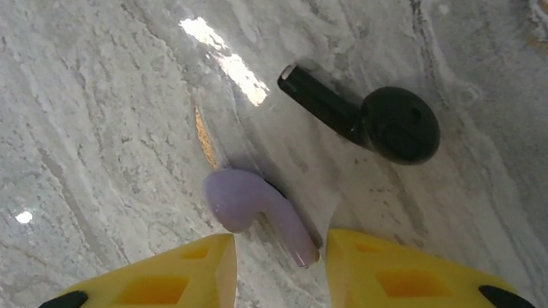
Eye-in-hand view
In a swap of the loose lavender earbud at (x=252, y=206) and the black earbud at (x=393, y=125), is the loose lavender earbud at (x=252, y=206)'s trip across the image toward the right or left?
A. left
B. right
B
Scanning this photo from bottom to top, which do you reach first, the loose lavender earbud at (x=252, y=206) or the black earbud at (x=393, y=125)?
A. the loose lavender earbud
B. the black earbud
A
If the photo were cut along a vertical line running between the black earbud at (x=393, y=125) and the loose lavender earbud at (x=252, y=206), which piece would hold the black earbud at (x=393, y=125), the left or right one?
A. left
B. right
B
